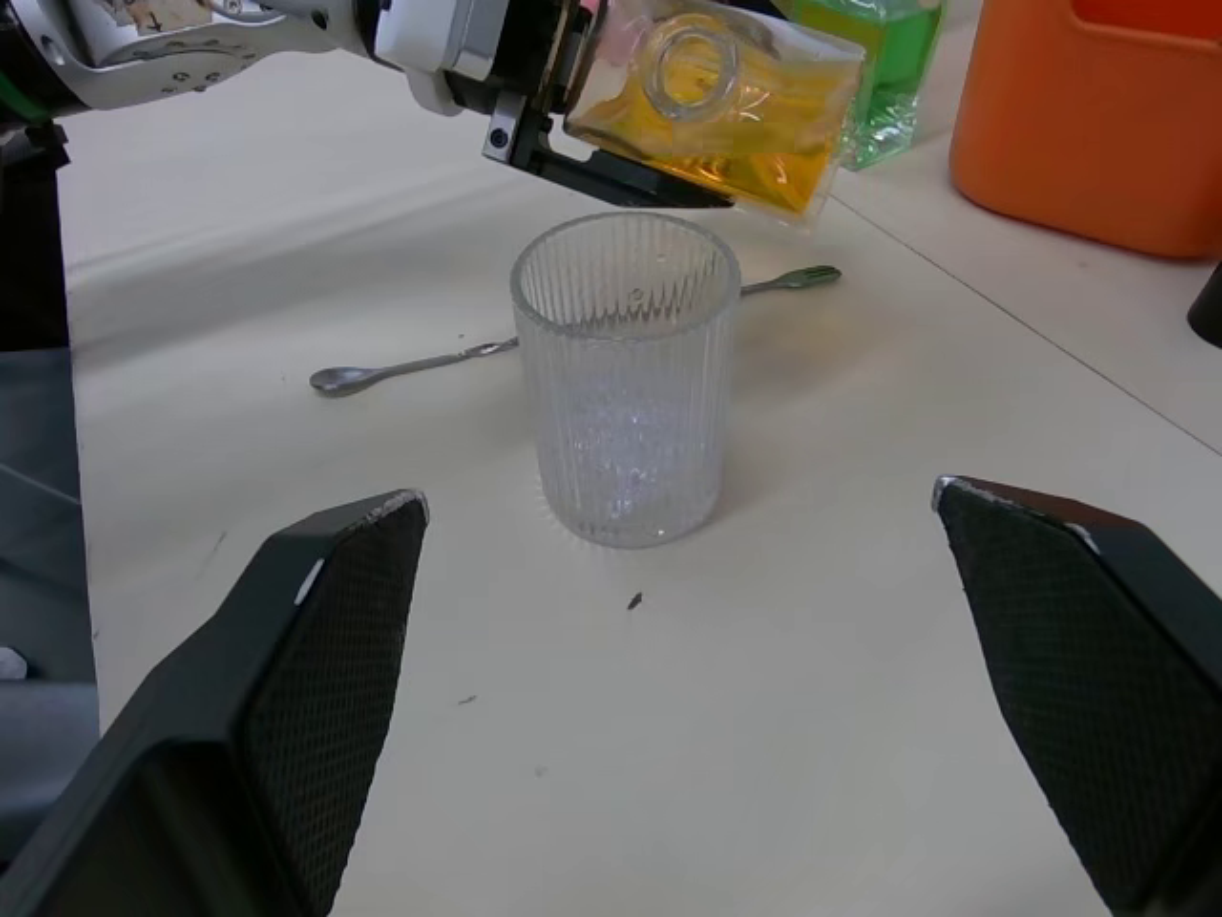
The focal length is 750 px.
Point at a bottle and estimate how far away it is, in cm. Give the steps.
Pixel: (722, 96)
Opposite edges: (589, 53), (841, 138)
Size in pixels = √((841 − 589)² + (138 − 53)²) = 266 px
Real size ≈ 8.5 cm
Depth = focal length × real size ÷ size in pixels = 750 × 8.5 ÷ 266 = 24.0 cm
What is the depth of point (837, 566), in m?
0.261
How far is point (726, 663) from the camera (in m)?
0.238
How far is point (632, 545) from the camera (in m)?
0.268
